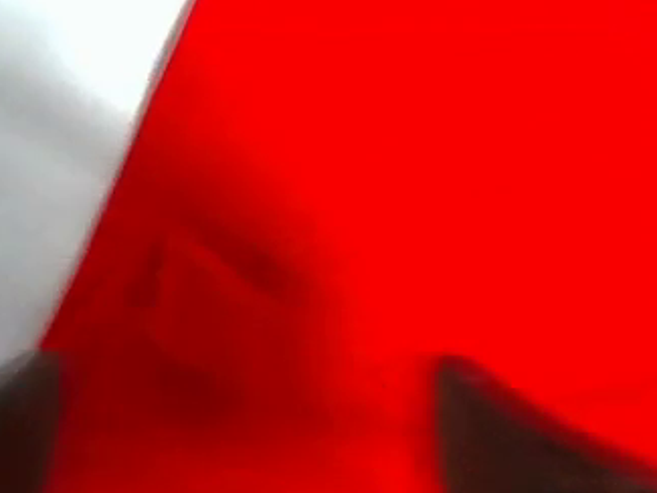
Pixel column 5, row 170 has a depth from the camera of 0.17 metres.
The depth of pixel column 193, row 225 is 0.19 metres.
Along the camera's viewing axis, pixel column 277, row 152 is 0.19 metres out.
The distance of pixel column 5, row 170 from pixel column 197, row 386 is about 0.07 metres.
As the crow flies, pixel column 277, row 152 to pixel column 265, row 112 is 0.01 metres.
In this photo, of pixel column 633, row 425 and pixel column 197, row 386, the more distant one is pixel column 633, row 425.
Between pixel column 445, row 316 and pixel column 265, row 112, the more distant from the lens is pixel column 445, row 316.
